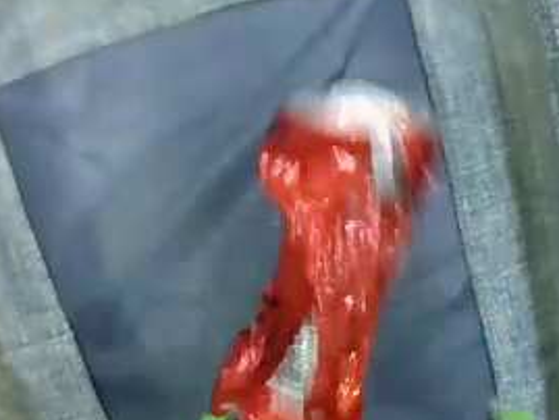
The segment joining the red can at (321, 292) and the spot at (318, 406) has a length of 0.04m.
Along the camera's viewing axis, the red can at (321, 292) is 0.24m out.
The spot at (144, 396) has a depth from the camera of 0.30m.
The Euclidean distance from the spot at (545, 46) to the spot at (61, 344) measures 0.21m.
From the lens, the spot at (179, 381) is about 0.30m away.
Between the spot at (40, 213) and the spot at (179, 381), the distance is 0.09m.
